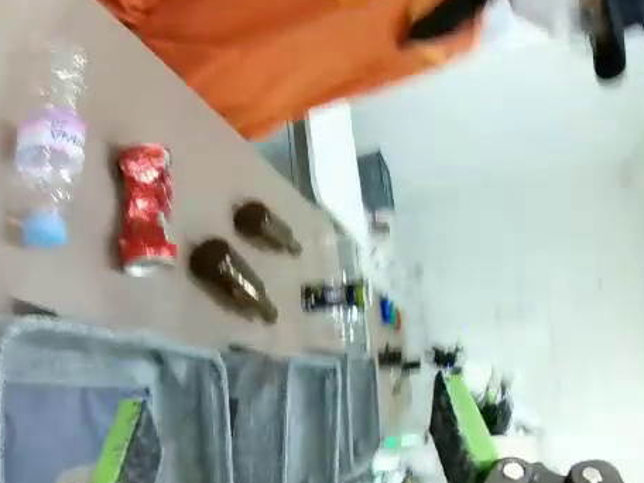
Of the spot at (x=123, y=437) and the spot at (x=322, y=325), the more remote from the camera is the spot at (x=322, y=325).
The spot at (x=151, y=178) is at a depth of 0.472 m.
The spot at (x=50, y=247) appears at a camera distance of 0.373 m.
